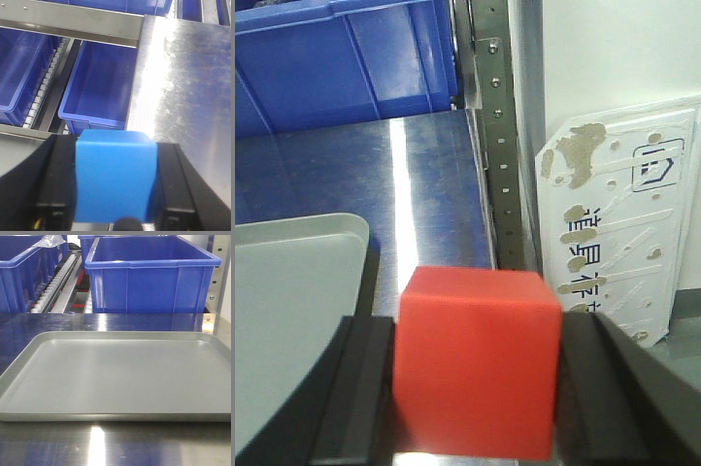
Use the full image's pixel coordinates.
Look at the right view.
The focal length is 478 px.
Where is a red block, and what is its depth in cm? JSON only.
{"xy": [477, 379], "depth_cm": 9.4}
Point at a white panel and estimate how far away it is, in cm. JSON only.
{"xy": [627, 234], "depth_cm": 99.3}
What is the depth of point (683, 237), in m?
1.027
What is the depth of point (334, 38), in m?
0.529
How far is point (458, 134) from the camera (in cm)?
53.1
